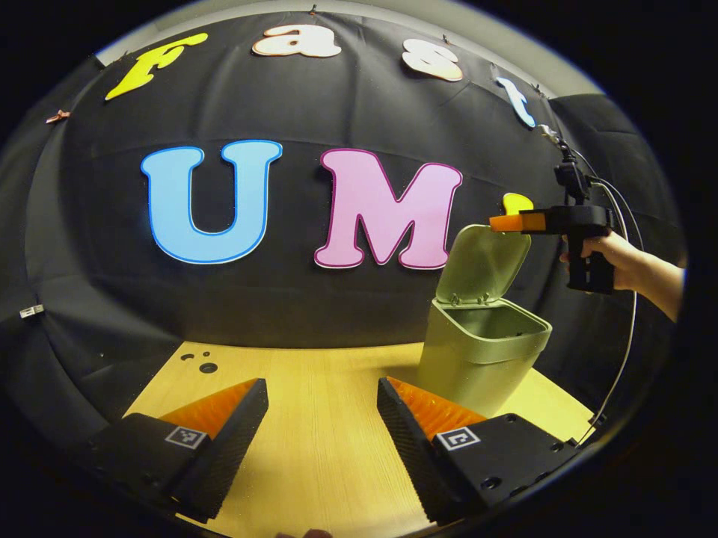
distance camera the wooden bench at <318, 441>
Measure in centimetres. The range from the camera to the wooden bench at <318, 441> is 34.3cm.
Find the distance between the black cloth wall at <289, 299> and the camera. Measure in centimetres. The black cloth wall at <289, 299> appears at a camera distance of 56.4cm.
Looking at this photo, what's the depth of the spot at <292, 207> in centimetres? From the lens, the spot at <292, 207> is about 47.2cm away.
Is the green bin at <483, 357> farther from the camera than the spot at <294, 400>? no
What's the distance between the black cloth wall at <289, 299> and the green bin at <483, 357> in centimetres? The green bin at <483, 357> lies at a distance from the black cloth wall at <289, 299> of about 45.1cm.
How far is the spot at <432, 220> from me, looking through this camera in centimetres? The z-distance from the camera to the spot at <432, 220> is 56.8cm.
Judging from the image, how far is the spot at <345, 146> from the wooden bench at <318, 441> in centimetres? The segment joining the spot at <345, 146> and the wooden bench at <318, 441> has a length of 68.4cm.
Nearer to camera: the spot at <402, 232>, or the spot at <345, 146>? Between the spot at <402, 232> and the spot at <345, 146>, the lens is nearest to the spot at <345, 146>.
